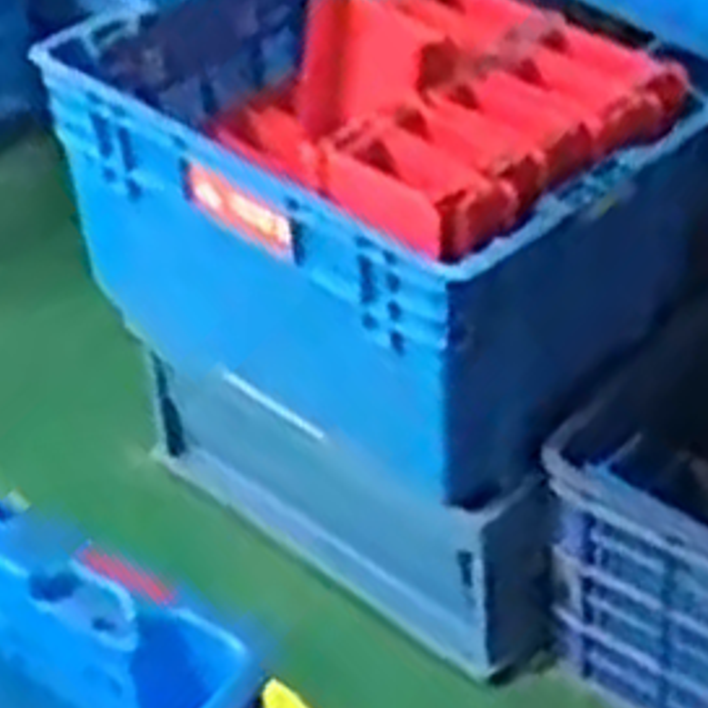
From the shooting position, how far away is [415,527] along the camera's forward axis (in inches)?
69.33

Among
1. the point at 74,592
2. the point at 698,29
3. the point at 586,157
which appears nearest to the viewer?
the point at 74,592

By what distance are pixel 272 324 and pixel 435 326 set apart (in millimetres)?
261

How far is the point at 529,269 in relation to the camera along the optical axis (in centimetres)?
162.8

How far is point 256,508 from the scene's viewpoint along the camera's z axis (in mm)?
1979

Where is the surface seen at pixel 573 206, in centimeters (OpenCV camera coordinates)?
(20.1, -13.5, 160.3)

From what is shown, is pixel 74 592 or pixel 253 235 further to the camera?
pixel 253 235

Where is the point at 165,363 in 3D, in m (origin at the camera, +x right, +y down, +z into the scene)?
(-0.207, 0.010, 1.966)

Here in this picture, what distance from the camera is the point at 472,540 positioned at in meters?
1.69

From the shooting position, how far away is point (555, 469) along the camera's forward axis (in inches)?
64.09

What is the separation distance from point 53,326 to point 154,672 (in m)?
1.51

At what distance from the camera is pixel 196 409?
200.6 cm

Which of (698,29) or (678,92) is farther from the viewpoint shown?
(698,29)

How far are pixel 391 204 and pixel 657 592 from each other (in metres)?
0.45

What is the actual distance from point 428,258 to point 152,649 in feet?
2.57

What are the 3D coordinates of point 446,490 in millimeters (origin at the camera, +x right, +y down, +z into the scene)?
(88, 130, 1669)

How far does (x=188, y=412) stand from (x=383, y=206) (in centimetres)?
59.2

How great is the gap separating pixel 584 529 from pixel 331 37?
0.54 m

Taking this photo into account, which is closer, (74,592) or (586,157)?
(74,592)

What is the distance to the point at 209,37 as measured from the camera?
6.068 feet

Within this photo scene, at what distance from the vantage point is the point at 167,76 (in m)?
1.88

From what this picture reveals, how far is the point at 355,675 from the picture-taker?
6.622 ft

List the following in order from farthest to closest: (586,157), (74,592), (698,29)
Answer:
1. (698,29)
2. (586,157)
3. (74,592)
